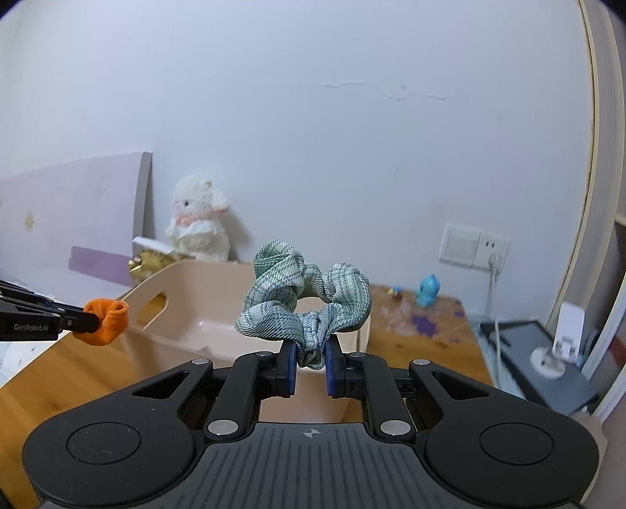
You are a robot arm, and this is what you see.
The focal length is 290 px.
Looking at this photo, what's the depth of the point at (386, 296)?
around 24.9 in

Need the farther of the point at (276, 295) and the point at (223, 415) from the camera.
the point at (276, 295)

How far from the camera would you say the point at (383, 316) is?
around 21.8 in

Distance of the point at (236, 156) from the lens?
around 25.0 in

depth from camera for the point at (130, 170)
around 25.3 in

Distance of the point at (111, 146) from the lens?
around 26.7 in

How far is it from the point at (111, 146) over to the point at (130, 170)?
around 6.9 in

